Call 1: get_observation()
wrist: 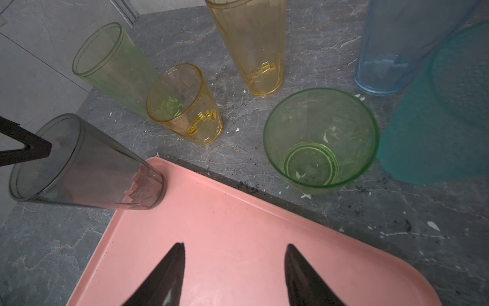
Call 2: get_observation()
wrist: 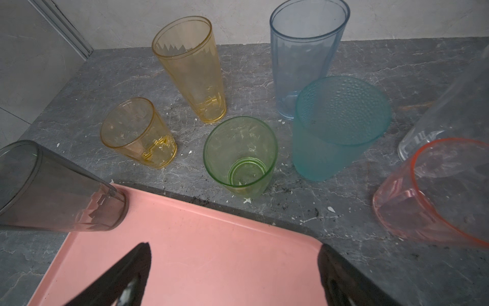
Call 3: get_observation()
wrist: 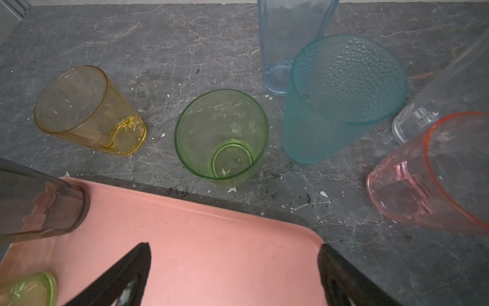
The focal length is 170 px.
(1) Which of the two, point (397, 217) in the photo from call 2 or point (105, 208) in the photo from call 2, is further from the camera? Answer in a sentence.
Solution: That would be point (105, 208) in the photo from call 2.
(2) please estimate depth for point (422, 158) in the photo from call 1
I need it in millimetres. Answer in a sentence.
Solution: Point (422, 158) in the photo from call 1 sits about 130 millimetres away.
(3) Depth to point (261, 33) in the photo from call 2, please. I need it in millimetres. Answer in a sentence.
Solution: Point (261, 33) in the photo from call 2 sits about 418 millimetres away.
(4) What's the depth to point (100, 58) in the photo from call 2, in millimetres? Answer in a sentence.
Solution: Its depth is about 535 millimetres.
